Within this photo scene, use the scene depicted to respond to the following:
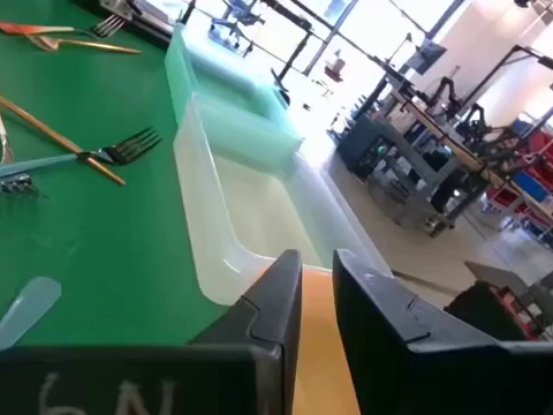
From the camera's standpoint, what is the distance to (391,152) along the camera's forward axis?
12.640ft

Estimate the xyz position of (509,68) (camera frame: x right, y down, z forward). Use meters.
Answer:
(2.259, -1.343, 3.514)

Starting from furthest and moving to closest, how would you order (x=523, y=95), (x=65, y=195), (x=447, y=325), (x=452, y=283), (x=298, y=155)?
(x=523, y=95)
(x=452, y=283)
(x=298, y=155)
(x=65, y=195)
(x=447, y=325)

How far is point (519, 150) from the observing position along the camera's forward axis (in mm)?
3145

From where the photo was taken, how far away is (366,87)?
407.8 cm

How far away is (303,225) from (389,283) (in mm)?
372

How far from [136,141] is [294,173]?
8.69 inches

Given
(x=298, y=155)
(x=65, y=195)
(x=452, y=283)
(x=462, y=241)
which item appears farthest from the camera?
(x=462, y=241)

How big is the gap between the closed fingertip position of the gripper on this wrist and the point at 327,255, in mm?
323

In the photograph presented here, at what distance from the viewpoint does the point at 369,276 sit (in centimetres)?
8.5

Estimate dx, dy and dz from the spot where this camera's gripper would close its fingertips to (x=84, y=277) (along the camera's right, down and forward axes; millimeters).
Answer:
(-137, 27, 135)

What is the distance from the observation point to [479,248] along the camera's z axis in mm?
4198

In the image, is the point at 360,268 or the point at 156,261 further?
the point at 156,261

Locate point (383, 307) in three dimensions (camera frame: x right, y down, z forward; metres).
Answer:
(0.020, 0.019, 0.071)

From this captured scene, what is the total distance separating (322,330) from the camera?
0.331m

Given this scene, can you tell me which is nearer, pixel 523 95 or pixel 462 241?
pixel 523 95

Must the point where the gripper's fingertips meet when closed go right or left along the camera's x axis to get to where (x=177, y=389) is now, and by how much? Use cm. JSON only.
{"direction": "left", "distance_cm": 2.3}

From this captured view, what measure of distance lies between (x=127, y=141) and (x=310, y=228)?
0.225m

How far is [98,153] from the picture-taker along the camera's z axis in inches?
13.23

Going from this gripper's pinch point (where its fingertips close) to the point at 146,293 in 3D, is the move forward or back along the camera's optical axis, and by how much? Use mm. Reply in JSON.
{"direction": "forward", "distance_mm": 153}

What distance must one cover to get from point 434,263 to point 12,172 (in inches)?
127.73

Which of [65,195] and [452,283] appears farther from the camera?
[452,283]

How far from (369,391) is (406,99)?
12.710 ft

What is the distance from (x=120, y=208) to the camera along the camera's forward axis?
30.6 centimetres

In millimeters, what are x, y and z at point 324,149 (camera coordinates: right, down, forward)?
(474, -573, 3683)

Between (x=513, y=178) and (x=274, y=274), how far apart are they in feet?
12.217

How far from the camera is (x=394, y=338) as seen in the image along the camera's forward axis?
6.5cm
